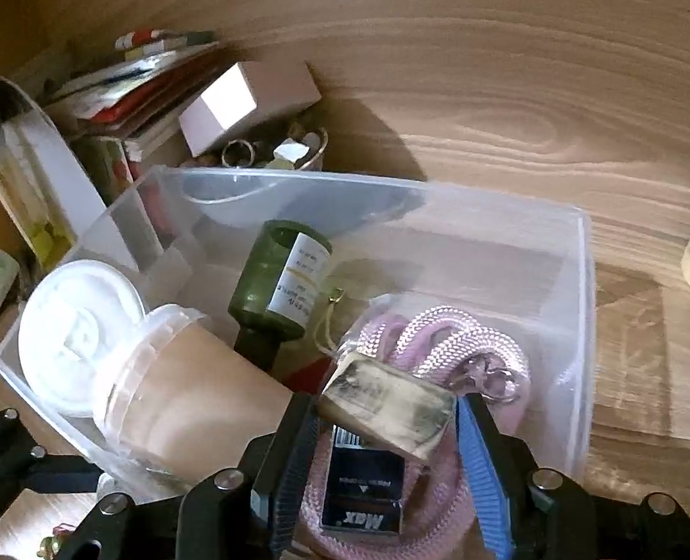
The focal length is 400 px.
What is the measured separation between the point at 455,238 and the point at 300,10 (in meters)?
0.190

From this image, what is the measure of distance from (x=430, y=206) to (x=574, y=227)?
0.211ft

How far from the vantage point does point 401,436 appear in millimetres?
108

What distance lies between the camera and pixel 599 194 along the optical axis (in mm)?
224

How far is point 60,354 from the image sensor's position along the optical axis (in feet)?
0.423

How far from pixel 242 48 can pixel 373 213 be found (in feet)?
0.616

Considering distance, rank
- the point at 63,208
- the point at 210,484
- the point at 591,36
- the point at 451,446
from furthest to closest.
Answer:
the point at 63,208 → the point at 591,36 → the point at 451,446 → the point at 210,484

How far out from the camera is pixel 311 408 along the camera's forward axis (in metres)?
0.108

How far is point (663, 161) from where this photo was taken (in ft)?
0.603

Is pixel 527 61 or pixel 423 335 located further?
pixel 527 61

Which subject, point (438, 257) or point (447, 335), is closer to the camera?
point (447, 335)

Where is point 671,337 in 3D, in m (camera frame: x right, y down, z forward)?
(0.184, 0.030, 0.166)

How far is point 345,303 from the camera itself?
8.55 inches

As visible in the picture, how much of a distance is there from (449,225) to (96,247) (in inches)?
7.75

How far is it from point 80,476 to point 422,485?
5.87 inches

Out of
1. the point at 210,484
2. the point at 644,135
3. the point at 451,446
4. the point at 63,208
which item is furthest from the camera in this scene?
the point at 63,208

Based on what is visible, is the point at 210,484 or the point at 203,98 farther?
the point at 203,98

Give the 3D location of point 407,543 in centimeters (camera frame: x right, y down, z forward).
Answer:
(1.9, 8.9, 11.1)

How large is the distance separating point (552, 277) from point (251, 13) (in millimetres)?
266

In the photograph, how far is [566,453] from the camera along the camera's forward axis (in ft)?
0.275

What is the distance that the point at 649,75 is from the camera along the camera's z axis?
15.5 cm

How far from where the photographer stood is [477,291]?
0.653ft

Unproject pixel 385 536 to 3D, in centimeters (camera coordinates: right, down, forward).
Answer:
(1.1, 8.2, 10.7)
